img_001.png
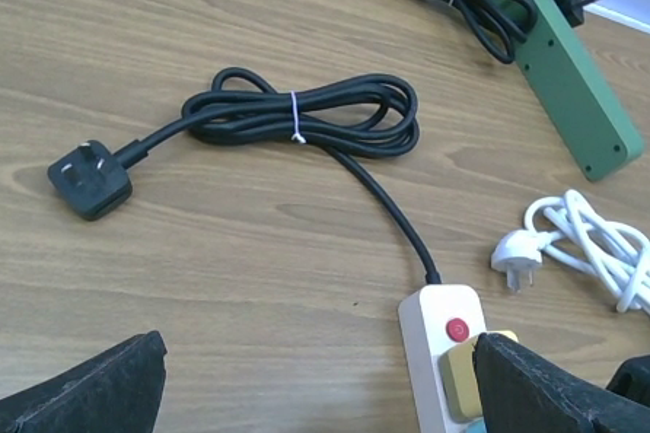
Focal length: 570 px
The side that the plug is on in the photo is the right.
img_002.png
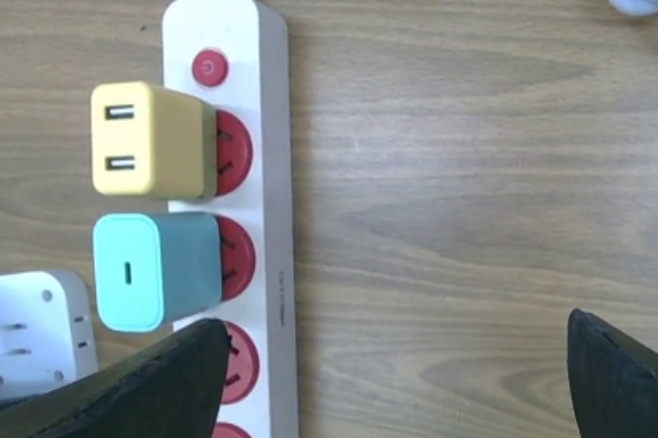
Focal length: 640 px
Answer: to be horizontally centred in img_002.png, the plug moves right.
